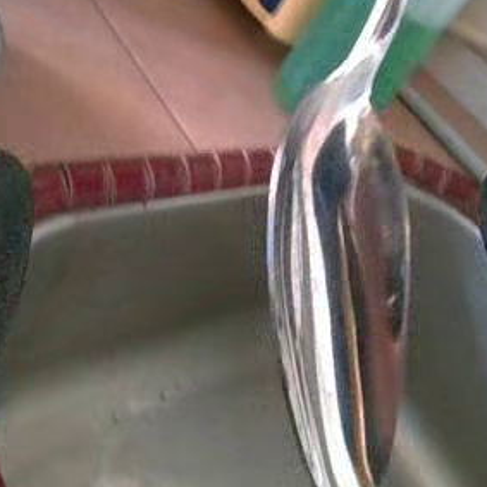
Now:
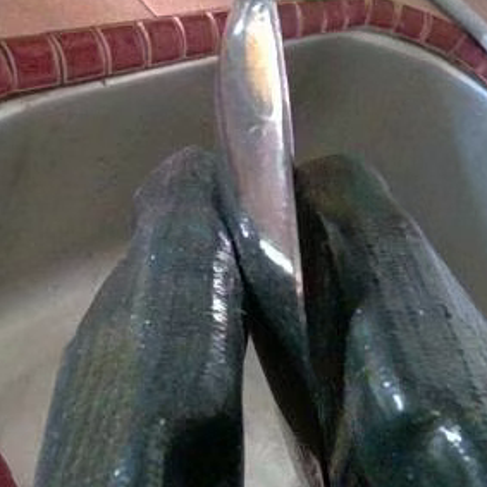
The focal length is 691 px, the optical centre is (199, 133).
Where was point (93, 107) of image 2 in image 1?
[133, 227]
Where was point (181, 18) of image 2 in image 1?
[219, 154]
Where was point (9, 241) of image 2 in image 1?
[42, 336]
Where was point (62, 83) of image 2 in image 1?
[110, 203]
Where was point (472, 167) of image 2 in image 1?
[478, 317]
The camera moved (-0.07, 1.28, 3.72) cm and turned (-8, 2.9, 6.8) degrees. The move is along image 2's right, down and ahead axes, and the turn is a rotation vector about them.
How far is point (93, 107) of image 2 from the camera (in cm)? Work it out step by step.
Match in image 1: (133, 227)
Lens distortion: small
Without the rotation = (133, 227) rotated by (8, -2.9, -6.8) degrees = (104, 140)
Disparity in y = 140 − 107 = 33 px
Pixels from centre = 140 − 133 = 7 px
Depth = (focal length × move down − pixels from centre × move ahead) ÷ disparity = (691 × 1.28 − 7 × 3.72) ÷ 33 = (884.48 − 26.04) ÷ 33 = 858.44 ÷ 33 = 26.0 cm
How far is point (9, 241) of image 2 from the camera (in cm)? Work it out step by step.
Match in image 1: (42, 336)
Lens distortion: small
Without the rotation = (42, 336) rotated by (8, -2.9, -6.8) degrees = (30, 255)
Disparity in x = 30 − 9 = 21 px
Pixels from centre = 30 − 199 = -169 px
Depth = (focal length × move right − pixels from centre × move ahead) ÷ disparity = (691 × (-0.07) − (-169) × 3.72) ÷ 21 = (-48.37 − (-628.68)) ÷ 21 = 580.31 ÷ 21 = 27.6 cm
